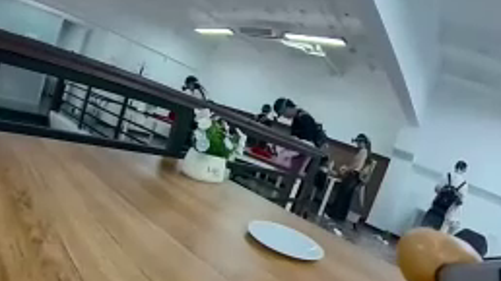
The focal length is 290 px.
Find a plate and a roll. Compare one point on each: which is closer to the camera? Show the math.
Plate: pixel (286, 241), depth ≈ 55.5 cm
Roll: pixel (432, 264), depth ≈ 22.7 cm
Depths: 22.7 < 55.5
Closer: roll
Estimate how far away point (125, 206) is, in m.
0.44
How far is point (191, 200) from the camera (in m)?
0.60
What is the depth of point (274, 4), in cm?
489.0
